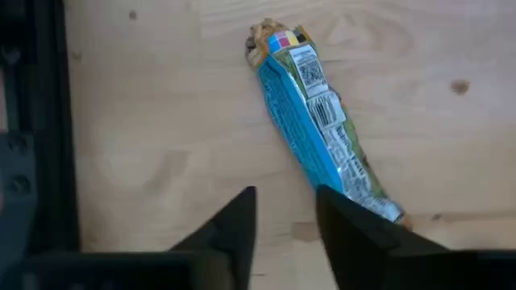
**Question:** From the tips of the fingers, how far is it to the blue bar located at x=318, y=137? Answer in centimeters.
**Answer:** 4.0

